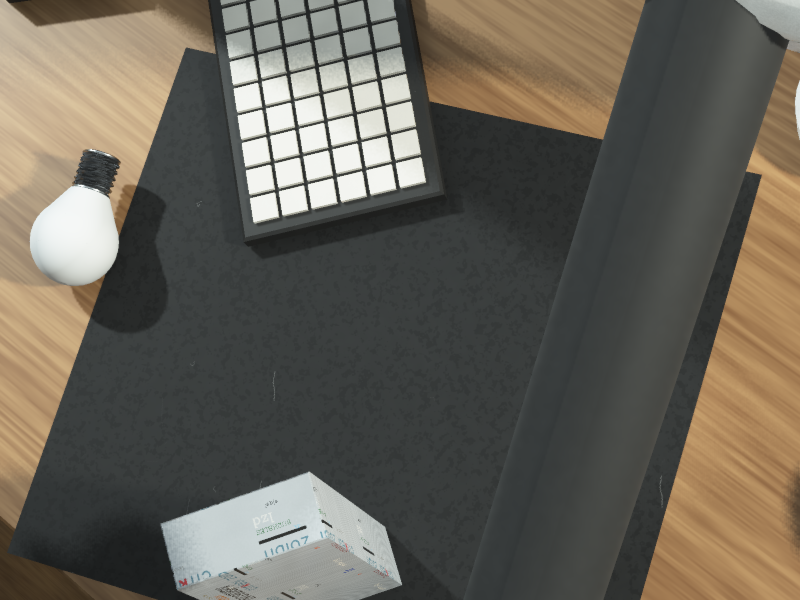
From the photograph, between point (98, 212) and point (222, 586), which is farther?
point (98, 212)

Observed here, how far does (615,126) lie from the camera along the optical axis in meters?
0.74

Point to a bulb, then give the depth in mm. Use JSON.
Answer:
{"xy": [79, 225], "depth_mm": 1242}

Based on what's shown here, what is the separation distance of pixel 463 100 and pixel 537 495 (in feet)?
1.72

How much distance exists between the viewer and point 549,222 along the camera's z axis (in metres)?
1.23

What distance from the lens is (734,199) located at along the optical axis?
2.444 ft

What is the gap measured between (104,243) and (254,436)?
0.15 meters

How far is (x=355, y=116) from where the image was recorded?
49.68 inches

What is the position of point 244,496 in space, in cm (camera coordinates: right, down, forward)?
(-8.1, 10.2, 104.3)

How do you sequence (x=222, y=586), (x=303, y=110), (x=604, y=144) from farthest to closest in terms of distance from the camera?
(x=303, y=110)
(x=222, y=586)
(x=604, y=144)

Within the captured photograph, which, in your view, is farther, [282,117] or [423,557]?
[282,117]

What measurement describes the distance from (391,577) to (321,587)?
1.97 inches

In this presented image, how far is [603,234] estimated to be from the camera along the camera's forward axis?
74.5cm

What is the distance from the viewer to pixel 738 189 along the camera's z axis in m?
0.74

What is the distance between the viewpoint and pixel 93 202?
4.120 ft

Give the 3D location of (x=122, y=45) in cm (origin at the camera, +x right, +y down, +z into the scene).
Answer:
(-18.3, -16.8, 133.0)

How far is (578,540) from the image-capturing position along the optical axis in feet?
2.56

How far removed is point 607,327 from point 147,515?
21.69 inches
